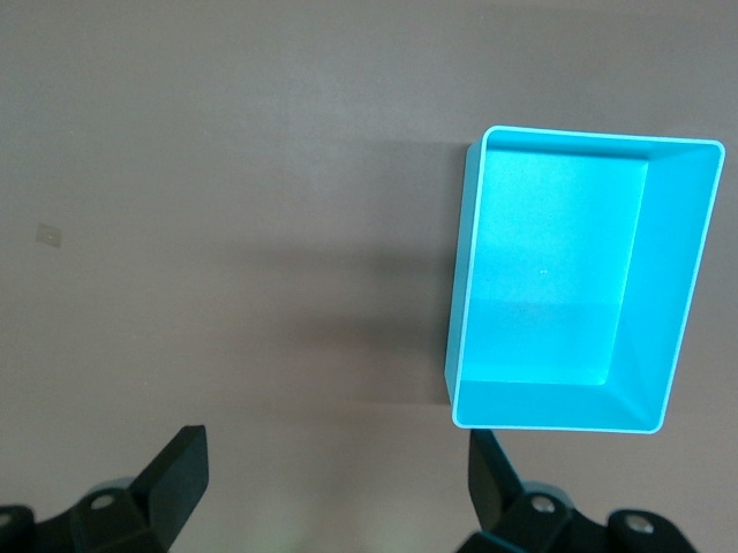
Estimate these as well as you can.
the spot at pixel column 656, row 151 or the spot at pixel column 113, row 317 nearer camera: the spot at pixel column 656, row 151
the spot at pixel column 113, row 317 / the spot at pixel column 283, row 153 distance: 295 mm
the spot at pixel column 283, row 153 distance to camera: 512 mm
